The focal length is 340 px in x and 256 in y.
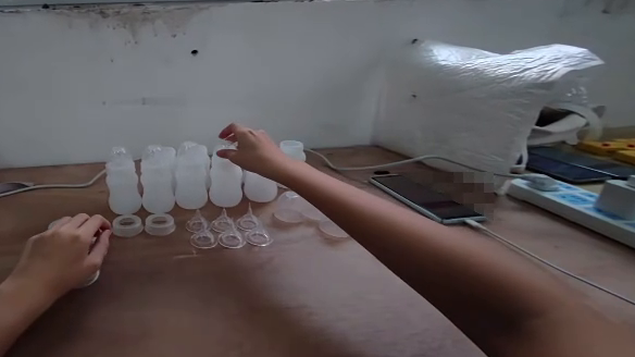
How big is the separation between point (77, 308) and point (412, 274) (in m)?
0.301

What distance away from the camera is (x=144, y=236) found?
0.455 meters

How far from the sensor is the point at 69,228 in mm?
310

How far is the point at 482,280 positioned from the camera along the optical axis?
292mm

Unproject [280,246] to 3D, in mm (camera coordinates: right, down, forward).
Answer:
(-50, 115, 495)

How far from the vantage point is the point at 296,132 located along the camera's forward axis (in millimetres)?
820

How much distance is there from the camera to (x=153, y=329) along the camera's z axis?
0.326m

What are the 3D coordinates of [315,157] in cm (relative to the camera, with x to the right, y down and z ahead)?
(-0.6, -5.8, 79.0)

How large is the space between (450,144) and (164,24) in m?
0.587

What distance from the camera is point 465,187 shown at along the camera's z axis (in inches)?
25.80

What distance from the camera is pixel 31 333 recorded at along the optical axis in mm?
280

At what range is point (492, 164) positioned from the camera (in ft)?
2.326

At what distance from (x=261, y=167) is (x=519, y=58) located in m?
0.490

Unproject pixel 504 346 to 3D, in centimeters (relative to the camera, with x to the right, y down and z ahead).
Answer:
(9.4, 12.3, 28.9)

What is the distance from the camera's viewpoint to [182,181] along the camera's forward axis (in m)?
0.509
